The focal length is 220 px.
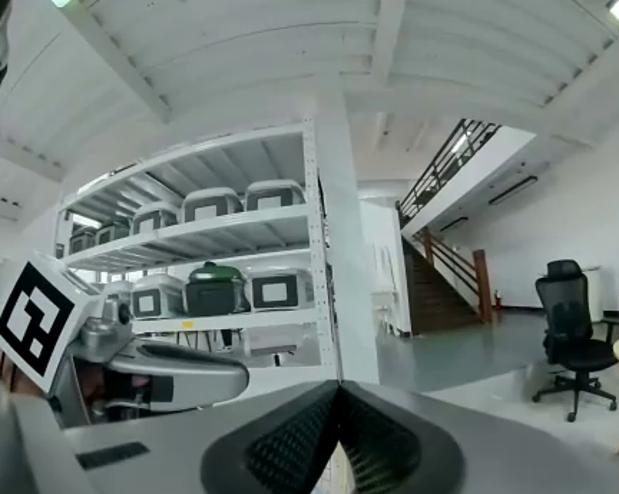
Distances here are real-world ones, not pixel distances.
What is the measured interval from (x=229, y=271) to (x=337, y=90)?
1631 millimetres

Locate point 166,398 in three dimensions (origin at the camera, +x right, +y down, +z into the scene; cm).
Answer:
(-10.7, 10.3, 12.1)

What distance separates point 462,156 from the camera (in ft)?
12.595

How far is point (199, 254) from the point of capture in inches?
58.23

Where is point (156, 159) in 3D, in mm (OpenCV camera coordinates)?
(-830, -490, 1070)

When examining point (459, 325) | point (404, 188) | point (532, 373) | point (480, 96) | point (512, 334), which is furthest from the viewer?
point (404, 188)

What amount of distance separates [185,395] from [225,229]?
95.7cm

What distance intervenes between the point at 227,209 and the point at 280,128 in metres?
0.475

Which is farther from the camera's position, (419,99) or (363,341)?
(419,99)

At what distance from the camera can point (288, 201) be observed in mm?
1075

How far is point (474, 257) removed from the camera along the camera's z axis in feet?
10.521

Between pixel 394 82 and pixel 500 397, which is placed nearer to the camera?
pixel 500 397

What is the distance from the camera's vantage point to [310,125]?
0.991m

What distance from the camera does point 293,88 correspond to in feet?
5.617

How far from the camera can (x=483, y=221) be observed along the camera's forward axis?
442.1 centimetres

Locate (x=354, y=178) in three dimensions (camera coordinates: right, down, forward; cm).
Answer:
(28.9, -46.1, 141.0)

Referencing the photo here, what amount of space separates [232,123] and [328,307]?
5.678 feet

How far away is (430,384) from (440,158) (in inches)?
209.69

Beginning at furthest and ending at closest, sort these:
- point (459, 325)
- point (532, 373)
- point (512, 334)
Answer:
point (459, 325) → point (512, 334) → point (532, 373)

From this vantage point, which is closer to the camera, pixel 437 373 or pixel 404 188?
pixel 437 373

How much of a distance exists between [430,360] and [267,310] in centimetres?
184.0

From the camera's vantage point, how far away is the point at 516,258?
3.388 metres

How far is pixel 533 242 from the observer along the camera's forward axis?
9.529 ft
